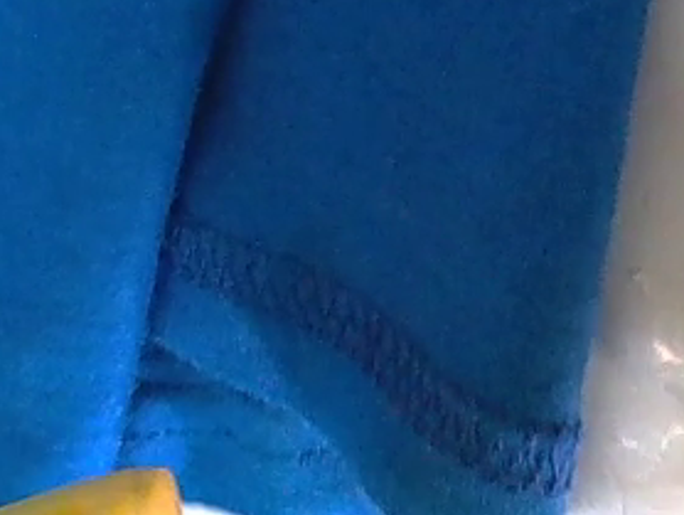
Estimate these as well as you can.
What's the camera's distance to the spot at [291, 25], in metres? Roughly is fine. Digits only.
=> 0.10
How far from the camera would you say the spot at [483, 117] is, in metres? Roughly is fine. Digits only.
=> 0.09
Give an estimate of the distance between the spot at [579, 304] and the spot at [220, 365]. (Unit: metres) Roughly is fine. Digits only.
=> 0.05
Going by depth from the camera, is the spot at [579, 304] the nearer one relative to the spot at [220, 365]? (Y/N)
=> Y
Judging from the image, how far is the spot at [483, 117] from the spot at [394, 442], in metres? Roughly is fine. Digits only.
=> 0.04
